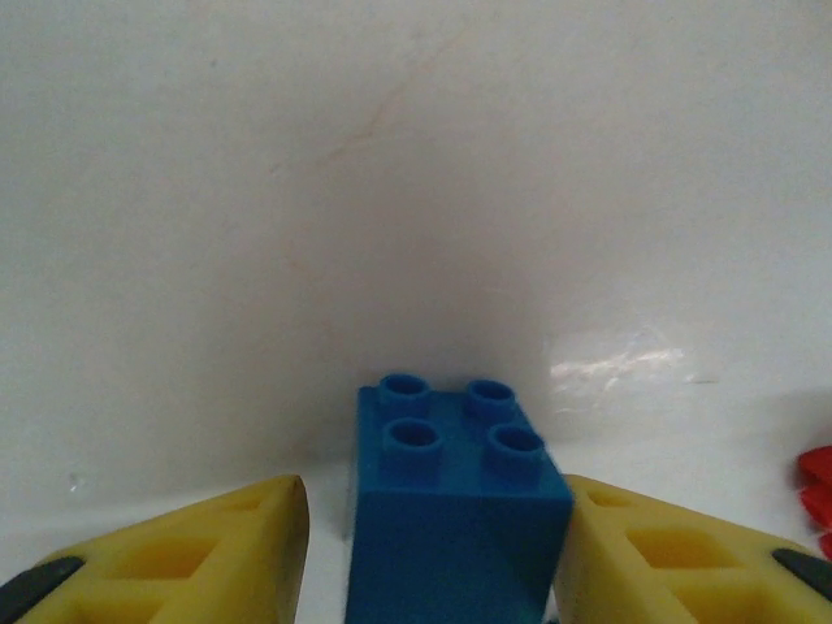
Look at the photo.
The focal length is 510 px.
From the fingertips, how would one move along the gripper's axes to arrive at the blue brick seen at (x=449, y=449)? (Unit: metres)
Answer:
right 0.004 metres, up 0.018 metres, back 0.006 metres
